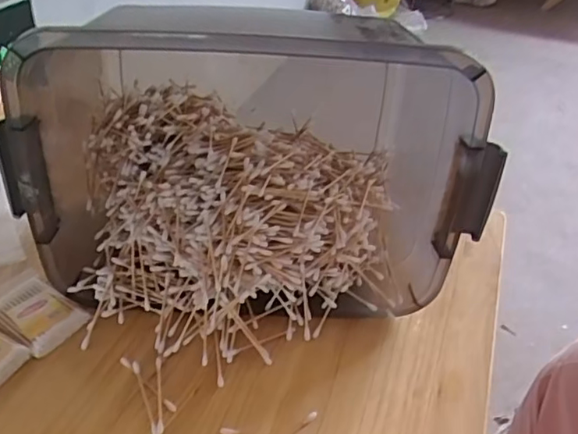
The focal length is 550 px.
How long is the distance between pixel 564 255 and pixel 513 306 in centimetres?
31.4

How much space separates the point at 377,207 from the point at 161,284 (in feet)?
0.743

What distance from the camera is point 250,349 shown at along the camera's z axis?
48.6cm

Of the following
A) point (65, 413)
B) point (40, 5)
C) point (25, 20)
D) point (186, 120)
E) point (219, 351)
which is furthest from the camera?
point (40, 5)

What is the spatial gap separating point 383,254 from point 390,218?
0.142ft

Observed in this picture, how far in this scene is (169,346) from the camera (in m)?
0.485

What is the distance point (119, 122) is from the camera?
52.4cm

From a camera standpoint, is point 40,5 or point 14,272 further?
point 40,5

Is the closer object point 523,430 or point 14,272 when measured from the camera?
point 14,272

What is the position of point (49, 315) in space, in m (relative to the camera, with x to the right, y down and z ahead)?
(-0.218, 0.090, 0.491)

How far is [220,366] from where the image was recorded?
1.554ft

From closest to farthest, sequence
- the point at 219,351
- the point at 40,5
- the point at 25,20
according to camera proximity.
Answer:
1. the point at 219,351
2. the point at 25,20
3. the point at 40,5

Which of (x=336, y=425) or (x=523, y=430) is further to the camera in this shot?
(x=523, y=430)

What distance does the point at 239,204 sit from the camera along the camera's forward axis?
49.7 cm

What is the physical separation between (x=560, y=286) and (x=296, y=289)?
1128 mm

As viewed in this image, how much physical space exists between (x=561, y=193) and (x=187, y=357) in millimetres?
1550

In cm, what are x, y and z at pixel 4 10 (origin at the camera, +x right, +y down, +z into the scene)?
(-45.0, -32.5, 87.3)

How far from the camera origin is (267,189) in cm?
51.1

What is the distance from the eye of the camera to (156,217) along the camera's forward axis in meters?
0.509

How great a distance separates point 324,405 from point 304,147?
266 millimetres

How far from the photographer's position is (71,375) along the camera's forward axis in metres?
0.463

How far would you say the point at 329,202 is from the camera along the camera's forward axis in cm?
52.0

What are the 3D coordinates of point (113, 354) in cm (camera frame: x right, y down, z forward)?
(-15.5, 12.2, 47.9)
